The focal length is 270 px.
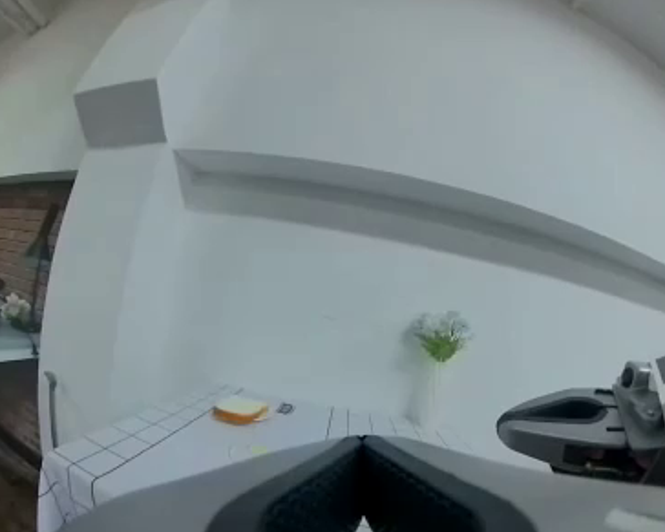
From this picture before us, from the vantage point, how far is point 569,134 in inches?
31.69

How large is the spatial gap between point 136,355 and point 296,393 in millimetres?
526

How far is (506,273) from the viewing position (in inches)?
34.09

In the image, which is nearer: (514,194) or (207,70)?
(514,194)

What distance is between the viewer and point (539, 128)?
808 mm

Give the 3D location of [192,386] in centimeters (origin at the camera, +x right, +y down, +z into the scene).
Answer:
(-48.0, 39.1, 83.2)

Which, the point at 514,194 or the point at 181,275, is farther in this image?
the point at 181,275

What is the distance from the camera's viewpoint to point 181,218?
0.94 metres

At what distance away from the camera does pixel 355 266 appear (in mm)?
891

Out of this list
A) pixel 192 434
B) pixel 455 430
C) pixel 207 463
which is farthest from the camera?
pixel 455 430

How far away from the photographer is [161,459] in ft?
1.17

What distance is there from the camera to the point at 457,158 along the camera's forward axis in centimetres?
78.6

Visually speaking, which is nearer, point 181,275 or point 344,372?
point 344,372

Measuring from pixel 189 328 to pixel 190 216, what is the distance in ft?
1.28

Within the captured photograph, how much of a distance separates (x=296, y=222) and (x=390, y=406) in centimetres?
68.1

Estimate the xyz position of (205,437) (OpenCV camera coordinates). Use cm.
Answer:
(-26.4, 33.3, 46.8)

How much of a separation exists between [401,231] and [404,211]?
0.245ft

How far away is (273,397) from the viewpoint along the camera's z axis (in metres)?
0.80

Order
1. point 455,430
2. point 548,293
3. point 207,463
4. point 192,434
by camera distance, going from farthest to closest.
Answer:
1. point 548,293
2. point 455,430
3. point 192,434
4. point 207,463

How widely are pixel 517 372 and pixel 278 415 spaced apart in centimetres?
81.5

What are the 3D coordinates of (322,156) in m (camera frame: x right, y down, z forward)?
(-0.033, -0.322, 0.799)

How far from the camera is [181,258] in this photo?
92.4 cm

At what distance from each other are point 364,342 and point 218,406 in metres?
0.46
